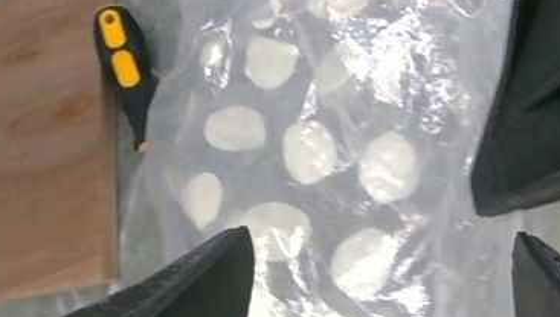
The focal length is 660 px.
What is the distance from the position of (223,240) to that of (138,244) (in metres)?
0.297

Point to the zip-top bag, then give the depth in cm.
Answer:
(328, 150), 34.6 cm

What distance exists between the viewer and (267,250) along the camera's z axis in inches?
14.38

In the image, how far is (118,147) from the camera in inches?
17.58

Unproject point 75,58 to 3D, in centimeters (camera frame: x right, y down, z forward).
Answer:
(-13.0, -6.5, 46.7)

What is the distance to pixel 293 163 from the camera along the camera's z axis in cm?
35.6

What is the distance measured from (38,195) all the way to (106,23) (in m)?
0.119

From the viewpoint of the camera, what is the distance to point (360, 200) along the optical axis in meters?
0.339

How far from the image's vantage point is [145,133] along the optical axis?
0.421 m

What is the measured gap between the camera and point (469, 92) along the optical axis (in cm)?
31.3

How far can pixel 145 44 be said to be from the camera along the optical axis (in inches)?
17.90

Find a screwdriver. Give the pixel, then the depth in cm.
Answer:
(122, 58), 42.5 cm

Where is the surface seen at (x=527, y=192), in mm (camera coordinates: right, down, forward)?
(63, 9, 160)

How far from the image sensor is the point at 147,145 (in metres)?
0.419

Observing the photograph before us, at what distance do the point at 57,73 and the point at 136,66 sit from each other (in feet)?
0.250
